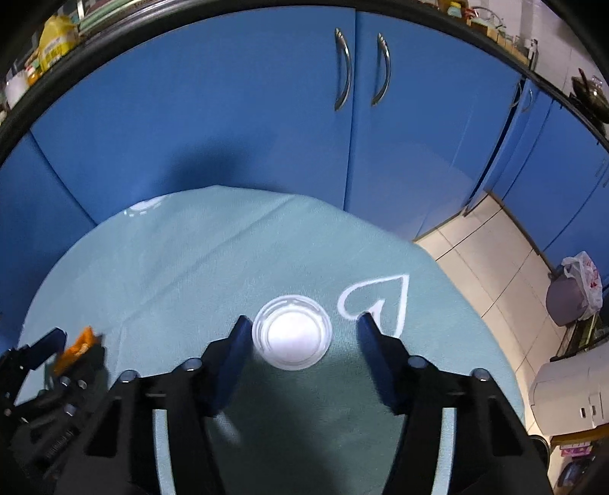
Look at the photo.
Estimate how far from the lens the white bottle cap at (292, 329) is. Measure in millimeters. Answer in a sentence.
Relative to the camera, the white bottle cap at (292, 329) sits at a depth of 116 mm.

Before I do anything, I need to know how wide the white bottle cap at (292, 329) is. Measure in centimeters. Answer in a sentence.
The span of the white bottle cap at (292, 329) from edge to edge is 4 cm.

